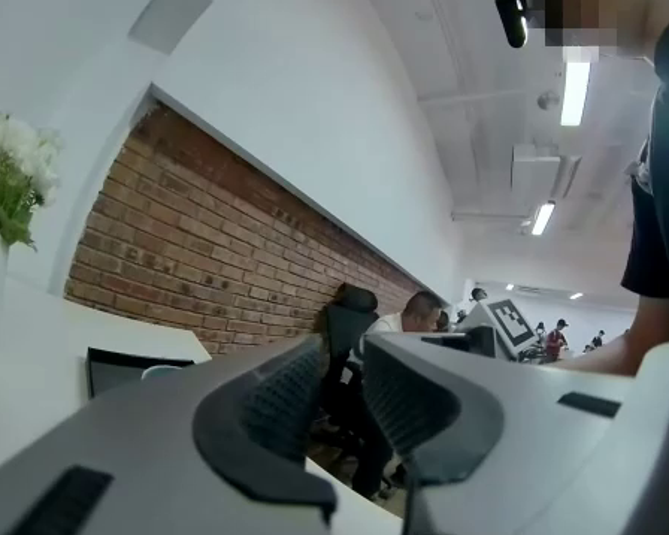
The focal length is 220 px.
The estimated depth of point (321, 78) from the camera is 888 millimeters.
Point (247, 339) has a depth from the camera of 1066 millimeters.
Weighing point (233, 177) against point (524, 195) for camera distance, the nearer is point (233, 177).
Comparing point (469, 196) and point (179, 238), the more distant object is point (469, 196).
